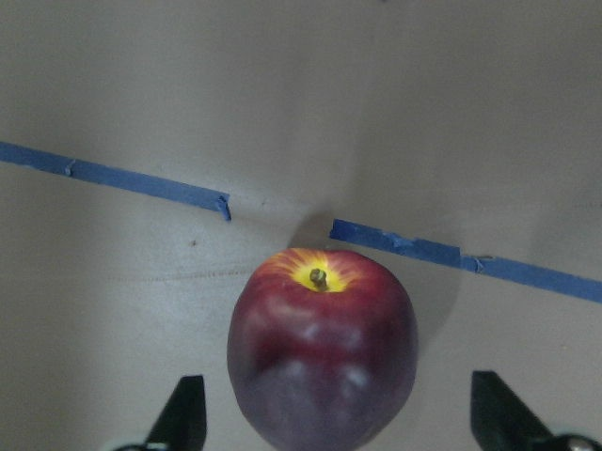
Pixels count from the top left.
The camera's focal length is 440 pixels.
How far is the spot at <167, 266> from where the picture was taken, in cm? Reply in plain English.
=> The spot at <167, 266> lies at roughly 22.2 cm from the camera.
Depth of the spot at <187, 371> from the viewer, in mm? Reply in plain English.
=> The depth of the spot at <187, 371> is 238 mm.
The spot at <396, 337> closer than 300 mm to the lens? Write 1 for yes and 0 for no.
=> 1
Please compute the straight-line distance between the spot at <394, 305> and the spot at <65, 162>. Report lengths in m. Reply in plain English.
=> The actual distance between the spot at <394, 305> and the spot at <65, 162> is close to 0.171 m.
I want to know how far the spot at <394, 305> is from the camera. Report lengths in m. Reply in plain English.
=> In this image, the depth of the spot at <394, 305> is roughly 0.162 m.
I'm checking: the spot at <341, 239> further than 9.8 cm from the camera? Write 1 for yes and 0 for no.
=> 1
